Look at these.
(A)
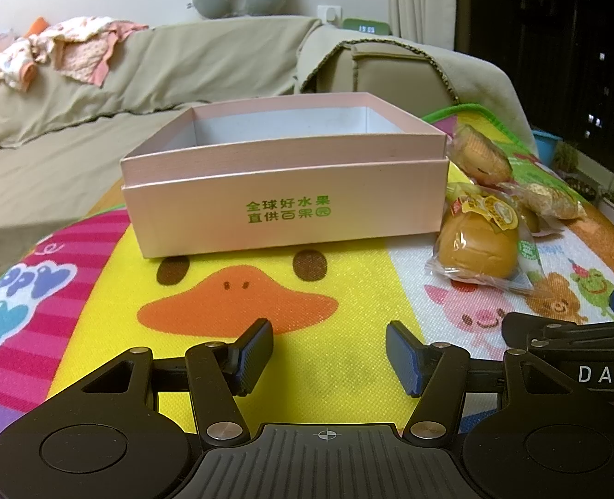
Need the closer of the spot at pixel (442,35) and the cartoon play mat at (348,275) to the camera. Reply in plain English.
The spot at pixel (442,35) and the cartoon play mat at (348,275) differ in depth, and the closer of them is the cartoon play mat at (348,275).
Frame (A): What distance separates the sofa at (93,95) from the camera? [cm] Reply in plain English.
The estimated depth of the sofa at (93,95) from the camera is 87.3 cm.
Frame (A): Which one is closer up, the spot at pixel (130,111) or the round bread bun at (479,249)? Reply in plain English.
Weighing the spot at pixel (130,111) against the round bread bun at (479,249) for camera distance, the nearer is the round bread bun at (479,249).
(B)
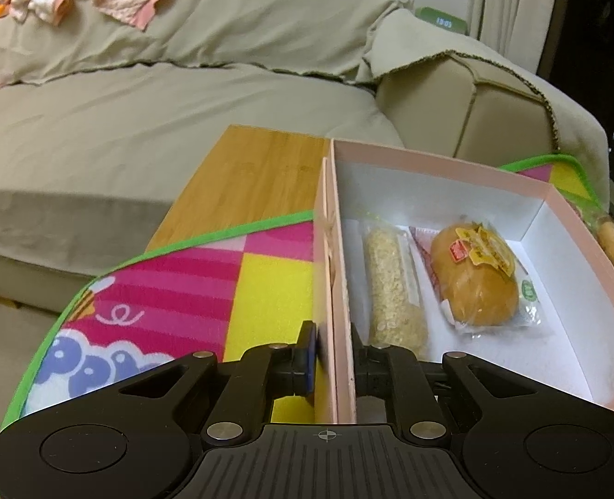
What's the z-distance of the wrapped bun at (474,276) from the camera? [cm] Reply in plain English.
Judging by eye, the wrapped bun at (474,276) is 18.9 cm from the camera.
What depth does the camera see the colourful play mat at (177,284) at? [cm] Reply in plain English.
Looking through the camera, the colourful play mat at (177,284) is about 19.8 cm away.
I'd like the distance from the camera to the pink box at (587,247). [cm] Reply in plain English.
The estimated depth of the pink box at (587,247) from the camera is 17.9 cm.
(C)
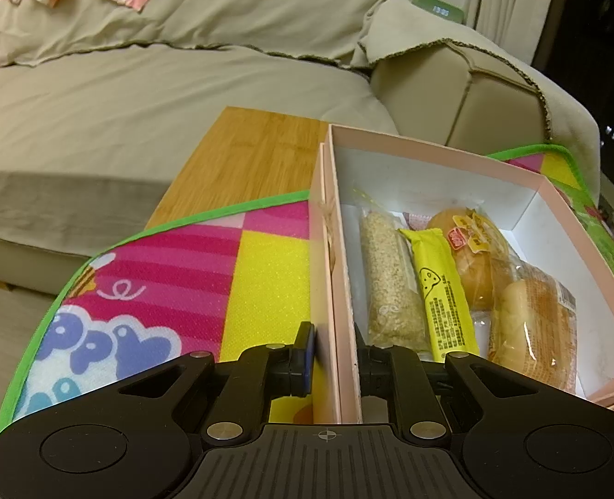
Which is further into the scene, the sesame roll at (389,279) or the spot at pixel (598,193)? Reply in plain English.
Of the sesame roll at (389,279) and the spot at pixel (598,193), the one farther from the camera is the spot at pixel (598,193).
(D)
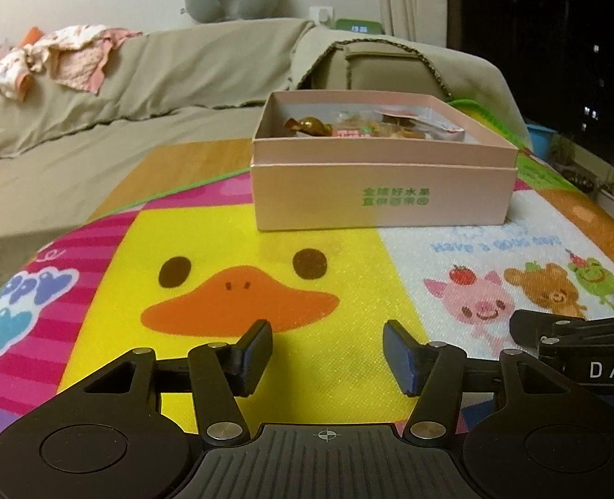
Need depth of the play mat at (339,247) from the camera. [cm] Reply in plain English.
The play mat at (339,247) appears at a camera distance of 23.0 cm.
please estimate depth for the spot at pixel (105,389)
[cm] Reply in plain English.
The camera depth at the spot at pixel (105,389) is 7.5 cm.
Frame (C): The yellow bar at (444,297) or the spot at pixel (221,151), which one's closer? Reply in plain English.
When the spot at pixel (221,151) and the yellow bar at (444,297) are compared by distance to the camera, the closer is the yellow bar at (444,297).
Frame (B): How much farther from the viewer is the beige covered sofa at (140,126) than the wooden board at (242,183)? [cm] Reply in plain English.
Measured from the camera, the beige covered sofa at (140,126) sits behind the wooden board at (242,183) by 20.2 cm.
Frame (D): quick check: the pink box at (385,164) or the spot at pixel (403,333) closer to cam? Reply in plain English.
Between the pink box at (385,164) and the spot at pixel (403,333), the lens is nearest to the spot at pixel (403,333).
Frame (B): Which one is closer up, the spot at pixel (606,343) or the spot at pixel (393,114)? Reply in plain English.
Looking at the spot at pixel (606,343) and the spot at pixel (393,114), the camera sits closer to the spot at pixel (606,343).
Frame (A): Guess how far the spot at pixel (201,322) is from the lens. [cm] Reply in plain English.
The z-distance from the camera to the spot at pixel (201,322) is 17.4 cm.
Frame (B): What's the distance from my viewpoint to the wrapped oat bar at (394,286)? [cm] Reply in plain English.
Seen from the camera, the wrapped oat bar at (394,286) lies at a depth of 18.6 cm.
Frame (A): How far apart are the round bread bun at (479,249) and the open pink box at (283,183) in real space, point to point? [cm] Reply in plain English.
Between the round bread bun at (479,249) and the open pink box at (283,183), the distance is 11.9 cm.
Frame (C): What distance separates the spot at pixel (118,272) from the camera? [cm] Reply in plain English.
The estimated depth of the spot at pixel (118,272) from the camera is 18.6 cm.
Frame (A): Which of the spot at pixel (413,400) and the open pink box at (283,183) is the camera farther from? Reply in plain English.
Given the spot at pixel (413,400) and the open pink box at (283,183), the farther one from the lens is the open pink box at (283,183).
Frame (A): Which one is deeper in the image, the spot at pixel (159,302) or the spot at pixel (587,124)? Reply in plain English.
Of the spot at pixel (587,124) and the spot at pixel (159,302), the more distant from the viewpoint is the spot at pixel (587,124).
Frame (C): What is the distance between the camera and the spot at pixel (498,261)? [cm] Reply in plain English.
The spot at pixel (498,261) lies at roughly 17.9 cm from the camera.
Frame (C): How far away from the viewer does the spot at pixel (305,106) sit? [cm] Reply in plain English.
Seen from the camera, the spot at pixel (305,106) lies at a depth of 57.4 cm.
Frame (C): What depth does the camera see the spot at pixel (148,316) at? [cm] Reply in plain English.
The camera depth at the spot at pixel (148,316) is 16.8 cm.
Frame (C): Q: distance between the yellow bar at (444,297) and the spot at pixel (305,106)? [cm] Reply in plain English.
The 3D distance between the yellow bar at (444,297) and the spot at pixel (305,106) comes to 49.4 cm.
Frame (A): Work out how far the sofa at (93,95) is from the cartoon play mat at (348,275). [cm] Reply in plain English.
The direct distance between the sofa at (93,95) and the cartoon play mat at (348,275) works out to 110.1 cm.
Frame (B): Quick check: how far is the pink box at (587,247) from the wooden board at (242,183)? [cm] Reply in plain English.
The vector from the pink box at (587,247) to the wooden board at (242,183) has a length of 28.7 cm.
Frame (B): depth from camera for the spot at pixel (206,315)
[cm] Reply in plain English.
The estimated depth of the spot at pixel (206,315) from the camera is 18.5 cm.
